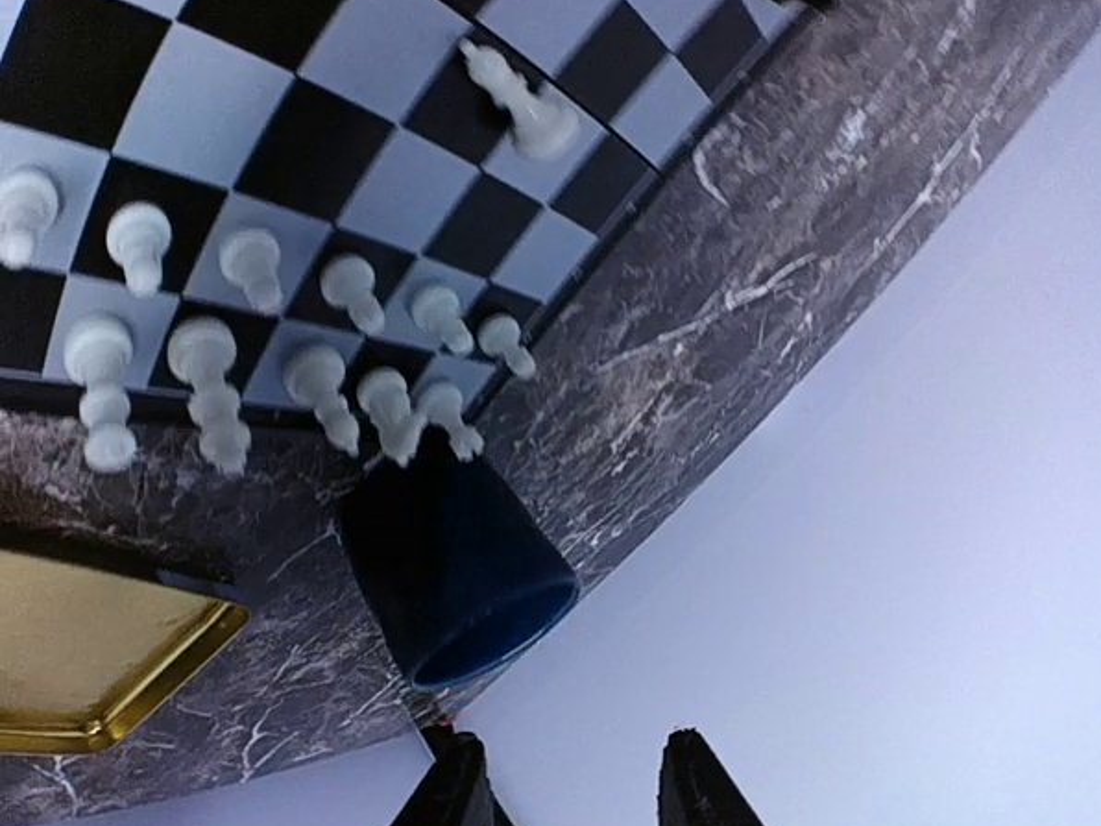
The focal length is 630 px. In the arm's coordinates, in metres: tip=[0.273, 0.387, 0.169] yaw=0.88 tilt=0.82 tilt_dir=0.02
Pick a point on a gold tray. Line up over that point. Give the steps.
Gold tray: at (100, 642)
Spot straight below the gripper: (280, 279)
Gap right in the picture ≈ -0.164 m
Gap up in the picture ≈ -0.138 m
Picture right, in the arm's axes = (cos(yaw), sin(yaw)) = (cos(0.88), sin(0.88)) = (0.637, 0.771)
Picture up, in the arm's axes = (-sin(yaw), cos(yaw)) = (-0.771, 0.637)
Move = gap right * picture right + gap up * picture up = -0.164 * (0.637, 0.771) + (-0.138) * (-0.771, 0.637) = (0.002, -0.214) m
Target = tip + move = (0.273, 0.387) + (0.002, -0.214) = (0.275, 0.173) m
Length of the move = sqrt(0.002^2 + (-0.214)^2) = 0.214 m
Already lined up (within 0.02 m)? 0.214 >= 0.02, so no
